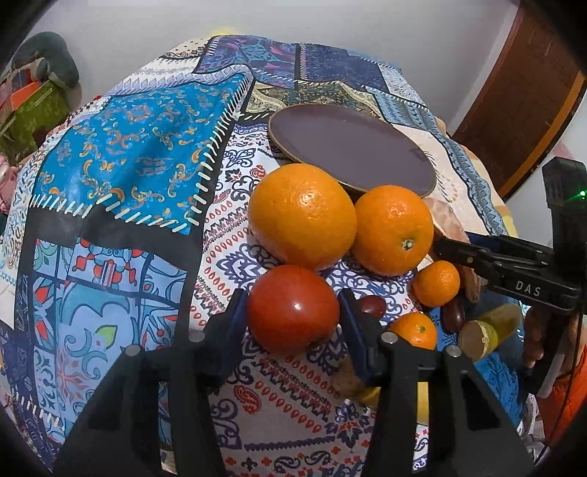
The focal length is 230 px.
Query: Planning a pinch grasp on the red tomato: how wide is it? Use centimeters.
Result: 4.4
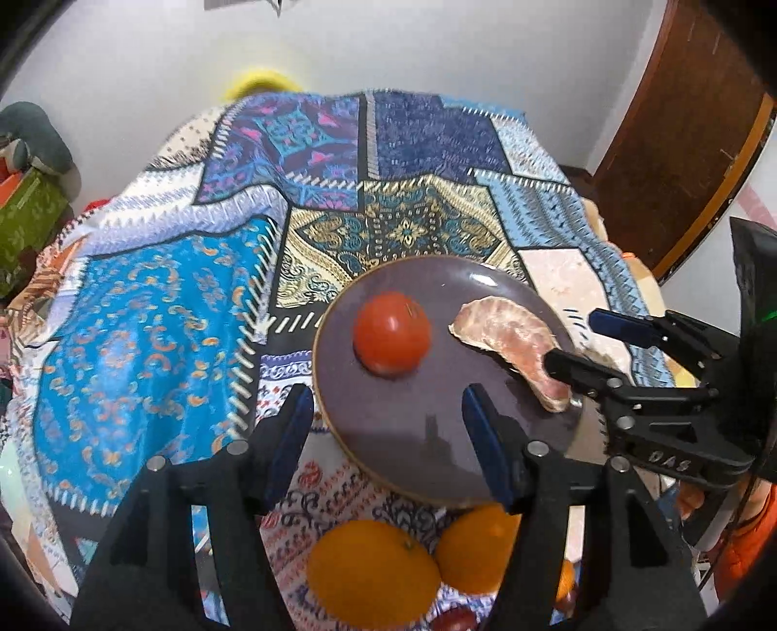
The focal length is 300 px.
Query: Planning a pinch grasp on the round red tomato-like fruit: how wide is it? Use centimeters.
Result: 4.9
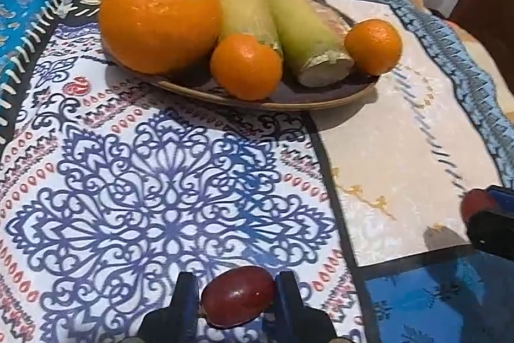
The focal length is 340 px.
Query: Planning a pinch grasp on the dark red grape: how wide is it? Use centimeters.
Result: 2.8
